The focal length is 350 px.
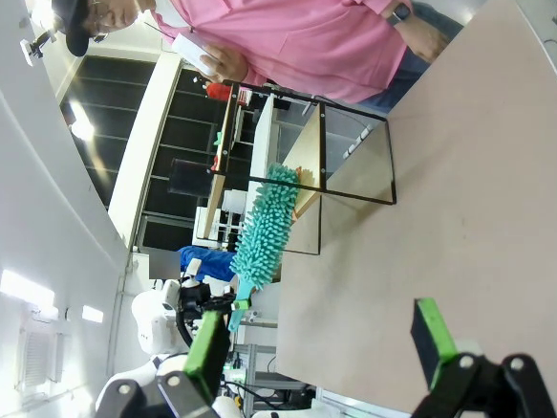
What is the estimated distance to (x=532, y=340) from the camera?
0.277 metres

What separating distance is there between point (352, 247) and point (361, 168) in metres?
0.190

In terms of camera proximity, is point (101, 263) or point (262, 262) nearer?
point (262, 262)

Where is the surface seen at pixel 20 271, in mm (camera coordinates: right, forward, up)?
(-1922, 2072, -454)

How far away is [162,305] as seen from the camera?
2.528 feet

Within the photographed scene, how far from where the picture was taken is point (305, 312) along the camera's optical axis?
1042mm

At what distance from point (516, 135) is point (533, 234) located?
0.128 m

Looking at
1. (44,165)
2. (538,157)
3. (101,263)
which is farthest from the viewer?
(101,263)

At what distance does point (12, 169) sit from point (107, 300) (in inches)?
112.69

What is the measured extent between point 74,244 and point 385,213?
3.318 meters

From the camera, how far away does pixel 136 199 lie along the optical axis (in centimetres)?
483.4

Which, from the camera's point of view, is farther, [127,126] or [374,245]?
[127,126]

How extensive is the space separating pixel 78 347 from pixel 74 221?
57.13 inches

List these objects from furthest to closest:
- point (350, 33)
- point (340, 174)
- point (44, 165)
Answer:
point (44, 165)
point (340, 174)
point (350, 33)

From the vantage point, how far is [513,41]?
359mm

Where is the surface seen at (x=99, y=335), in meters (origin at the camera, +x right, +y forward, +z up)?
(-2.344, 3.960, -1.648)

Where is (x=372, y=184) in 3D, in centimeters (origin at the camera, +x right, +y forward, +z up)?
(20.8, 75.5, 5.6)

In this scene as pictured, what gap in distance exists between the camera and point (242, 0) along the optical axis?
2.047 feet

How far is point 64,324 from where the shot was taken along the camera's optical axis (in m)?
2.872

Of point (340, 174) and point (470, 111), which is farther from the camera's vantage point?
point (340, 174)

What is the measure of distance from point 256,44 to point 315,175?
36.0 centimetres

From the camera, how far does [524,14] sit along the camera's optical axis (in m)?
0.335

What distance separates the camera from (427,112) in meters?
0.569
